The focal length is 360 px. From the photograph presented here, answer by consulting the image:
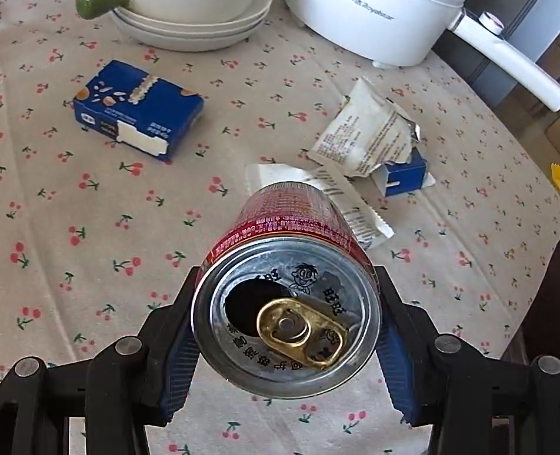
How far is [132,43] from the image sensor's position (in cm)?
29.9

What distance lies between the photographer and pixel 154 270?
8.65 inches

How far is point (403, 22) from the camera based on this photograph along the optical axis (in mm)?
331

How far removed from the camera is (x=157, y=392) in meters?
0.070

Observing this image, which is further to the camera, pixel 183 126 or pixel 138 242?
pixel 183 126

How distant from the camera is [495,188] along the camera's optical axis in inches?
13.84

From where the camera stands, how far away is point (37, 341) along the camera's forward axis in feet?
0.573

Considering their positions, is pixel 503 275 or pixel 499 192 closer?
pixel 503 275

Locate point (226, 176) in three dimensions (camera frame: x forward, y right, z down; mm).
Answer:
(266, -40, -38)

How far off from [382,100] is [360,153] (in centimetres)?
5.5

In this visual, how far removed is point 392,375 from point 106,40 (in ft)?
1.179

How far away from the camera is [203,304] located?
0.095 meters

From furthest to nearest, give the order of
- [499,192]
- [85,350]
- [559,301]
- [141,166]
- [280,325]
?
[559,301] → [499,192] → [141,166] → [85,350] → [280,325]

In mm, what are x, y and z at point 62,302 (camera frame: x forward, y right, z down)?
(191, -133, 50)

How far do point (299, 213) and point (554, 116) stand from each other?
4.919 feet

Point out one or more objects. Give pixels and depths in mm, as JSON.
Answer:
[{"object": "cherry-print tablecloth", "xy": [7, 246], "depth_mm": 190}, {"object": "red opened drink can", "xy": [287, 304], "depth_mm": 91}]

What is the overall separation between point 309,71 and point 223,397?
311 millimetres

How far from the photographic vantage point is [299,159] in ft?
0.946
